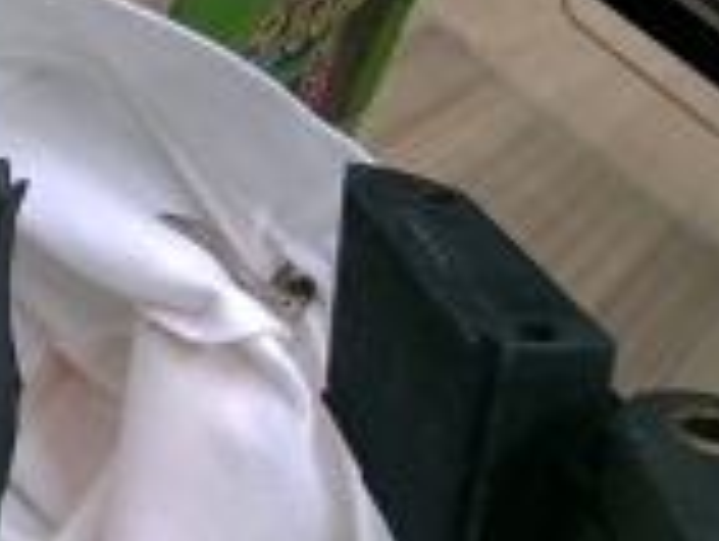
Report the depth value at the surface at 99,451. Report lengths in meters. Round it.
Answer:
0.24
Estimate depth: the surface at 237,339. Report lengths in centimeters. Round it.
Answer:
21
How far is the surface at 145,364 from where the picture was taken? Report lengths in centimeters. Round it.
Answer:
21
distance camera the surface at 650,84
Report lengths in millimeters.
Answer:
528
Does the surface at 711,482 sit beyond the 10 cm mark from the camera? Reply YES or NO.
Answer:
NO.
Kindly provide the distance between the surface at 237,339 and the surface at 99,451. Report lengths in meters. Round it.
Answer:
0.05
